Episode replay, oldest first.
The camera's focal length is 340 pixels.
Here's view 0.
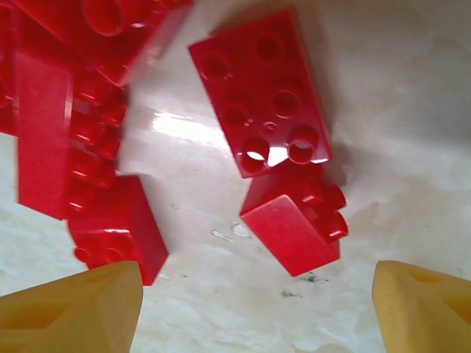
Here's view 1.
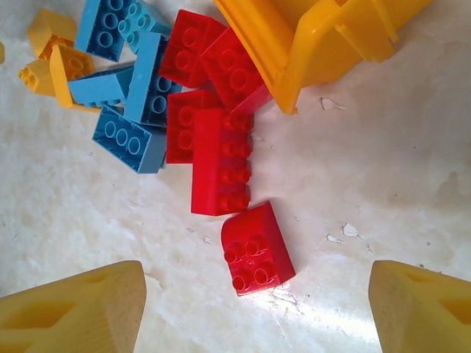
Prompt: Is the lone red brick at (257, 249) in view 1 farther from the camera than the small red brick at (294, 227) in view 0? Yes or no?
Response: yes

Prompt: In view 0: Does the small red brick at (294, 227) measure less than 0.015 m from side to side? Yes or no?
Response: no

